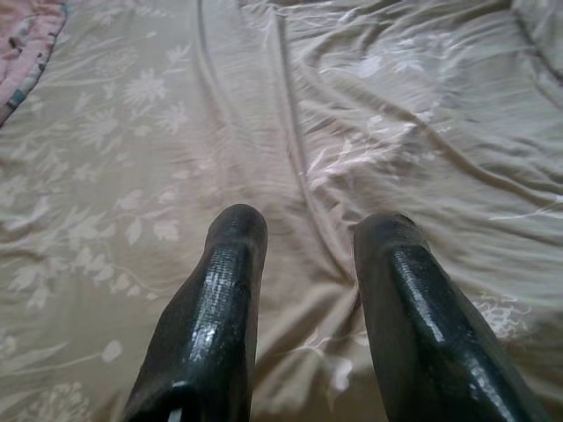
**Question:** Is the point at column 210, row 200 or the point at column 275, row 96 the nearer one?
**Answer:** the point at column 210, row 200

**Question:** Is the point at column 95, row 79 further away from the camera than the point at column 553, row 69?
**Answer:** yes

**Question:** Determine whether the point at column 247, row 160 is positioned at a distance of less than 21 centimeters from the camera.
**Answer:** no

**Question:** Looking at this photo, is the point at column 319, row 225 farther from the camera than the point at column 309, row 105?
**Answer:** no

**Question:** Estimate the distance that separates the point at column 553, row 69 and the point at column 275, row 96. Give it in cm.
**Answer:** 36.3 centimeters

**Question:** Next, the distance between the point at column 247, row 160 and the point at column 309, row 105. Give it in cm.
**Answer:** 12.1 centimeters

